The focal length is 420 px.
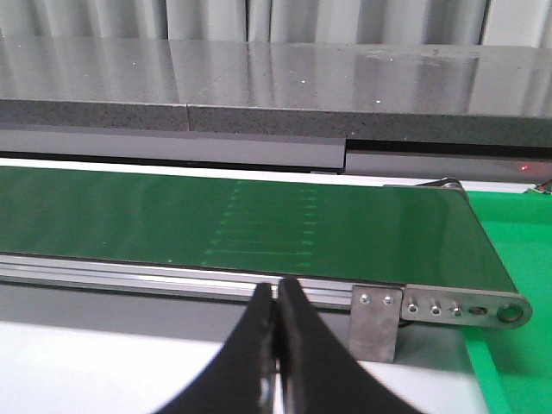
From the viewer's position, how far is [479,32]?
1.02 meters

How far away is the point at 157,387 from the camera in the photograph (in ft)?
0.99

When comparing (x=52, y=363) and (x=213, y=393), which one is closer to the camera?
(x=213, y=393)

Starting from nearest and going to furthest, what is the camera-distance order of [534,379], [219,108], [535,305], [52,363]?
[534,379] < [52,363] < [535,305] < [219,108]

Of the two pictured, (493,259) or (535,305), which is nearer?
(493,259)

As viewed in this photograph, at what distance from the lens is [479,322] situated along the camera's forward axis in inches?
11.15

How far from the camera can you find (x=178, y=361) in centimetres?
32.3

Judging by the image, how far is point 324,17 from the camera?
104.8 cm

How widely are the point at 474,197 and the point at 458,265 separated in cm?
20.1

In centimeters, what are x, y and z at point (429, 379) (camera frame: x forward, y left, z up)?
(30.3, -10.7, -12.9)

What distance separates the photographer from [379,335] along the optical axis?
30.3 cm

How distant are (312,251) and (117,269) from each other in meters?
0.15

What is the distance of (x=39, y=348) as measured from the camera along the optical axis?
33.5 cm

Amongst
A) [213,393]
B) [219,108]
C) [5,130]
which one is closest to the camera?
[213,393]

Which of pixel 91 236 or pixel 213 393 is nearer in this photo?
pixel 213 393

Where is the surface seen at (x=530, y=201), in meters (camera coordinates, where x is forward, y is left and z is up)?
(0.469, -0.277, -0.004)

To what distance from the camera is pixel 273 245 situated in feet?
1.08

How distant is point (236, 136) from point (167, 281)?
12.99 inches

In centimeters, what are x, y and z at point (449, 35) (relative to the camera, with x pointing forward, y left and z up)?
(104.4, -41.8, 39.8)

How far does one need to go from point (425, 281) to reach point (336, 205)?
118mm

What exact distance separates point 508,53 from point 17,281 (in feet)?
3.26

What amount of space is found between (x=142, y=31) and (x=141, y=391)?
1097mm

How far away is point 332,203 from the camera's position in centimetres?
38.8
